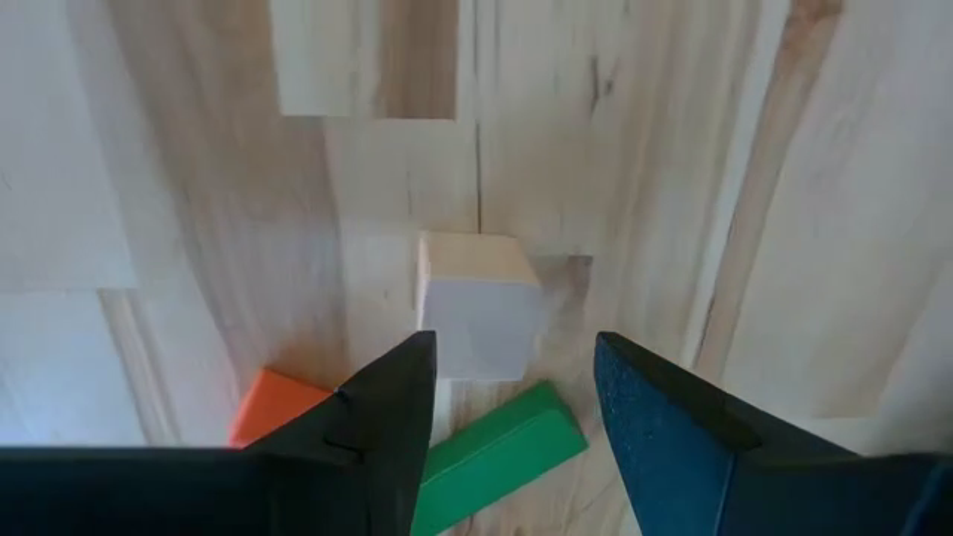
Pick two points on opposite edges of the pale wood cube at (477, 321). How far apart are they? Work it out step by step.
Actual span ≈ 4.1 cm
Opposite edges: (476, 380), (480, 234)
Apparent span = √((480 − 476)² + (380 − 234)²) = 146 px
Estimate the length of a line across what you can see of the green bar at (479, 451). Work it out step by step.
Actual span ≈ 2.8 cm
Opposite edges: (465, 427), (504, 494)
Apparent span = √((504 − 465)² + (494 − 427)²) = 78 px
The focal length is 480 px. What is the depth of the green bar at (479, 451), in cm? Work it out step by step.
Distance from the camera = focal length × actual span ÷ apparent span = 480 × 2.8 ÷ 78 = 17.2 cm
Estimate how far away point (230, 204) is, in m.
0.128
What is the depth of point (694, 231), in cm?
15.3
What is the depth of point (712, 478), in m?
0.065
